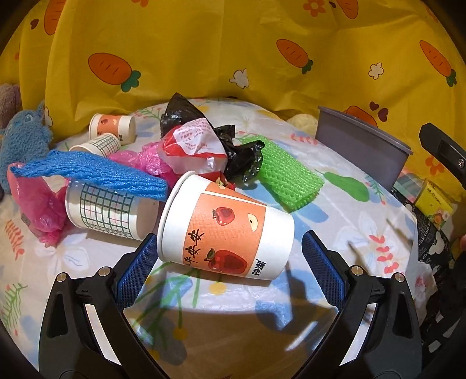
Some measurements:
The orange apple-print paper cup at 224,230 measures 6 cm across.
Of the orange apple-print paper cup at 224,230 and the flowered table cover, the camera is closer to the orange apple-print paper cup.
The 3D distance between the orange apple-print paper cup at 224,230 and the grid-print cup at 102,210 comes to 10 cm.
